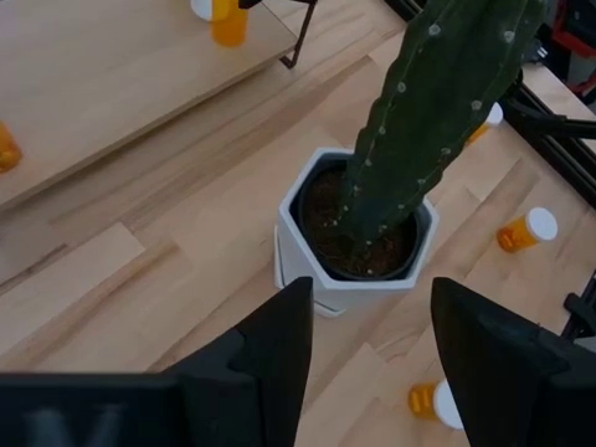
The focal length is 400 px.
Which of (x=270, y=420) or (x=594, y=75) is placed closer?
(x=270, y=420)

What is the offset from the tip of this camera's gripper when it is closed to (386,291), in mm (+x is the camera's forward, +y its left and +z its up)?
(224, -53, -37)

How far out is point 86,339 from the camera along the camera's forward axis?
393 millimetres

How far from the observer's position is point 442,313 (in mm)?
94

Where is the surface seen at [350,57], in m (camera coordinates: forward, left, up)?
(0.596, -0.080, 0.248)

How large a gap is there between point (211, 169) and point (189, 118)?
0.071 m

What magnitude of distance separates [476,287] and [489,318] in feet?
1.571

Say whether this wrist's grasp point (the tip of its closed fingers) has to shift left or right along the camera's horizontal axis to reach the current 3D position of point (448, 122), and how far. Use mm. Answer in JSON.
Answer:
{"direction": "right", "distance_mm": 57}

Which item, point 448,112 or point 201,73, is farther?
point 201,73

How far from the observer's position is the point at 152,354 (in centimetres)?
39.9

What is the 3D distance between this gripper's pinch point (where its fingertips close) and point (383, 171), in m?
0.155

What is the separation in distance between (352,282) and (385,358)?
0.176 m

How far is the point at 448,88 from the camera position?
0.189m

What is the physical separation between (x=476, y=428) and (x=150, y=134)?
0.471 meters

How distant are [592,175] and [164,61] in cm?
66.5

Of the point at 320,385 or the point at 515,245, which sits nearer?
the point at 320,385

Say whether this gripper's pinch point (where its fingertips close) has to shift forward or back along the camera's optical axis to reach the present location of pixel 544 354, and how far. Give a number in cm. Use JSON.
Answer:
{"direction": "back", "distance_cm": 4.7}

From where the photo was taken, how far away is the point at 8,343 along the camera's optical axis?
37.9 centimetres

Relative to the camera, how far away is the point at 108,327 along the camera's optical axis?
0.400 m

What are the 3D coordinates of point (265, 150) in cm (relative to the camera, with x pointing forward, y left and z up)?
(50.6, 3.9, 9.0)

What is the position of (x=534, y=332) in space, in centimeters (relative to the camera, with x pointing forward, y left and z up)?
(6.9, -4.3, -2.0)

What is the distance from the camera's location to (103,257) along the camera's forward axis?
0.421 metres

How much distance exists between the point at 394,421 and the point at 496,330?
1.347ft

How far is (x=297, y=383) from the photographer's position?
0.281ft

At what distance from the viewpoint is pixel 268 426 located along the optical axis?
0.207ft

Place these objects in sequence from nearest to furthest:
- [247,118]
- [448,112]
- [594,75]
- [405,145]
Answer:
[448,112] < [405,145] < [247,118] < [594,75]

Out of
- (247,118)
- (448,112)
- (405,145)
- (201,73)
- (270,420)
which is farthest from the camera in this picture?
(247,118)
